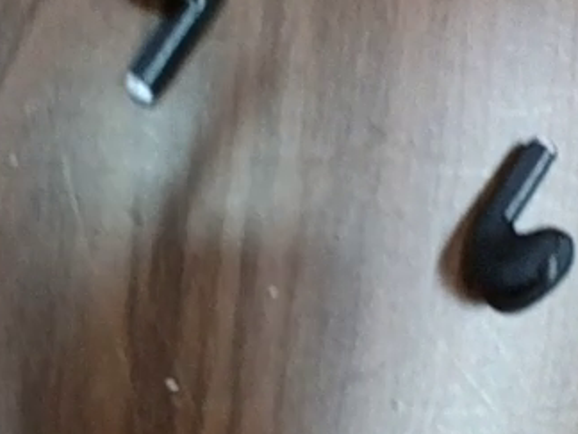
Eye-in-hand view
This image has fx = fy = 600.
the spot at pixel 436,59 camera distance (cm) = 10.3
camera range to the spot at pixel 145,433 (cm) = 9.3
lens-to-spot at pixel 188,231 distance (cm) = 9.6
Euclidean distance the spot at pixel 436,59 to the spot at pixel 145,433 (cm) = 8.1
the spot at pixel 573,418 camera depth (cm) = 10.3
line length the spot at pixel 188,231 to the spot at pixel 90,213 (cm) = 1.6
the spot at pixel 141,138 range from camera (cm) = 9.6
